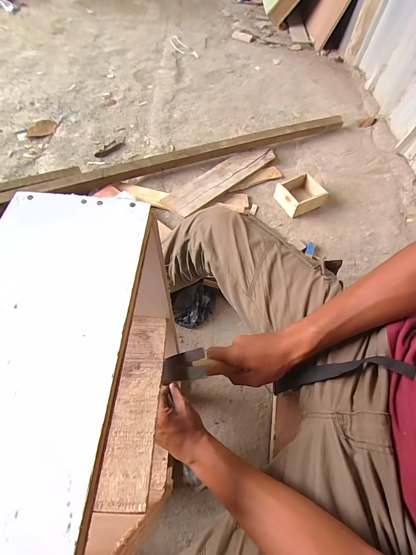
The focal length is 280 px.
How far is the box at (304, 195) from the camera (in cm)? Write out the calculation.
Opposite edges: (278, 204), (321, 186)
Actual span ≈ 16.9 cm
Span in the image = √((321 - 278)² + (204 - 186)²) = 47 px
Depth = focal length · actual span / span in the image = 280 · 16.9 / 47 = 100.7 cm
